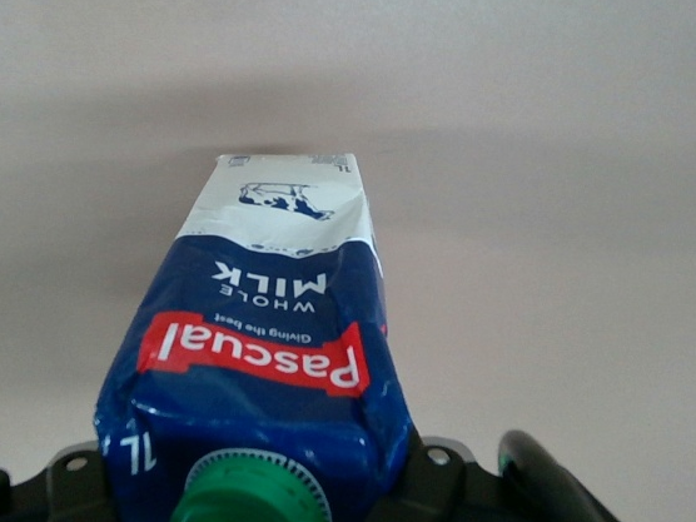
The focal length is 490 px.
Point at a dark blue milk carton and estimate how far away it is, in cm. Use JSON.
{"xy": [252, 407], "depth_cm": 9.9}
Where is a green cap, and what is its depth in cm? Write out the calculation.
Pixel: (238, 488)
Edge pixels: (187, 489), (318, 489)
Span in pixels = 318 - 187 = 131 px
Real span ≈ 2.6 cm
Depth = focal length * real span / span in pixels = 490 * 2.6 / 131 = 9.7 cm
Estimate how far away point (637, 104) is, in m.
0.353
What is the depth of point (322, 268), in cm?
15.6
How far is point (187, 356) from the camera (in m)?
0.111
